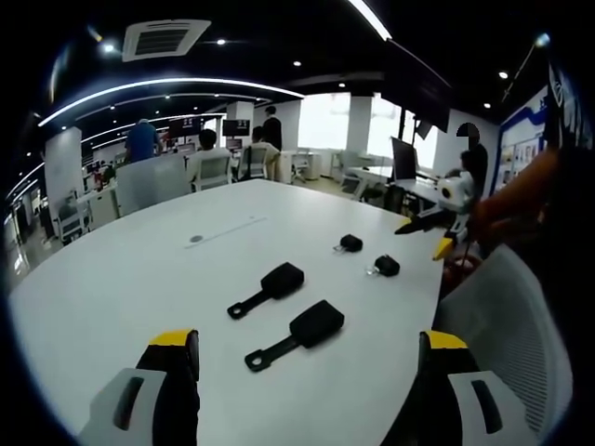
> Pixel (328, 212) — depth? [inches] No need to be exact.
29 in
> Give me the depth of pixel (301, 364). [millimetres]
223 mm
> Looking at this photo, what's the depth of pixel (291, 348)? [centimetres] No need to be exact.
24 cm
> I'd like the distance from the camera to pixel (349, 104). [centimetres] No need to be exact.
406 cm
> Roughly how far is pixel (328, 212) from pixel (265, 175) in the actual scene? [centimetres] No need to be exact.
255 cm
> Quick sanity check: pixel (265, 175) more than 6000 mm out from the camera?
no
